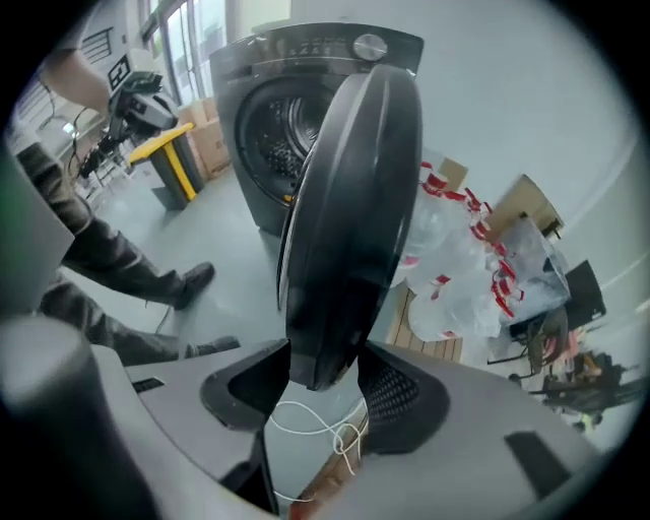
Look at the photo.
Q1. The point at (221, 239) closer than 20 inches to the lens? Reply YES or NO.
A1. NO

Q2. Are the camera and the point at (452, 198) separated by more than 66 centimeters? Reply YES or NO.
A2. NO

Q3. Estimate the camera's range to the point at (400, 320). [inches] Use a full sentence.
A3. Seen from the camera, the point at (400, 320) lies at a depth of 29.1 inches.

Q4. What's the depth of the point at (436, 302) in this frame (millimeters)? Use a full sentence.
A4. Looking through the camera, the point at (436, 302) is about 577 millimeters away.

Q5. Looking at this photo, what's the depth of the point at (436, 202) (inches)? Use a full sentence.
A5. The point at (436, 202) appears at a camera distance of 15.4 inches.

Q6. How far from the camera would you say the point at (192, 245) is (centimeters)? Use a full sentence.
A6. From where the picture was taken, the point at (192, 245) is about 77.0 centimeters away.

